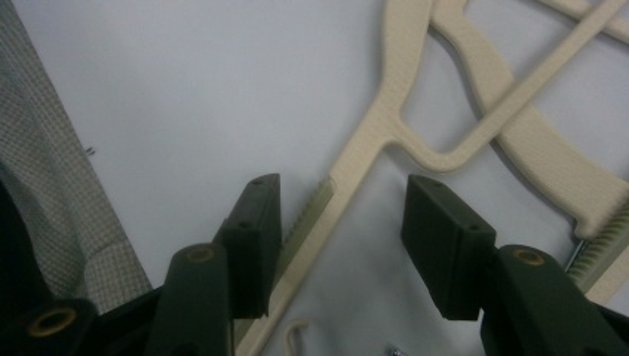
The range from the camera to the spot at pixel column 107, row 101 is 12 cm.
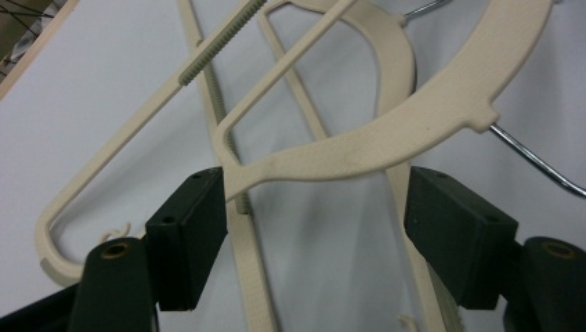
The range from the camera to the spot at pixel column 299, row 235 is 14 cm.
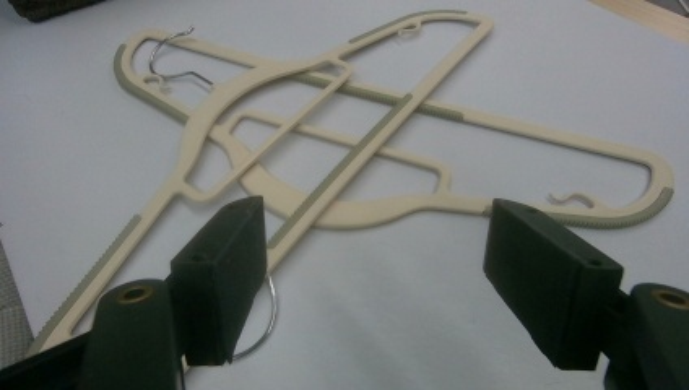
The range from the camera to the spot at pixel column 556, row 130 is 25 cm.
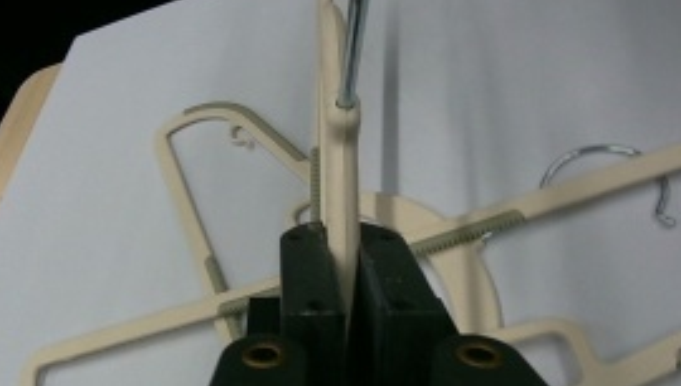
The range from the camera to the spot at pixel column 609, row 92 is 28 cm.
